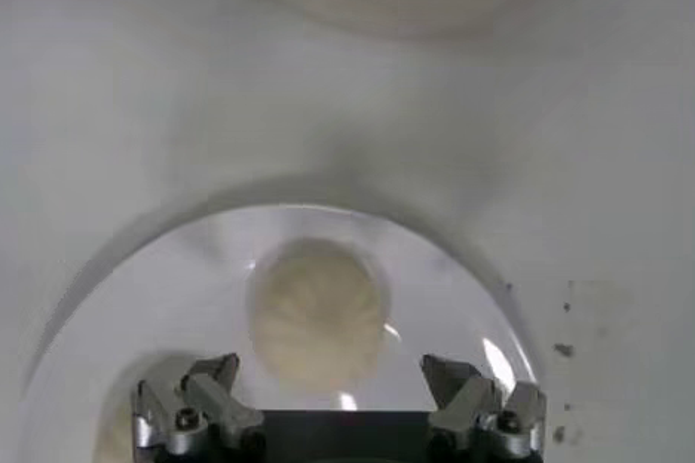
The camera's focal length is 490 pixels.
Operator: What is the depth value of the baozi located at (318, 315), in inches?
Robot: About 12.1 inches
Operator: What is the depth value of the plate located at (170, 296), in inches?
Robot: About 11.5 inches
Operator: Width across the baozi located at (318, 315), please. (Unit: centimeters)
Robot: About 8.5 centimeters
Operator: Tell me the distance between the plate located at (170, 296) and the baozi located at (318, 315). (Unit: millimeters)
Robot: About 92 millimeters
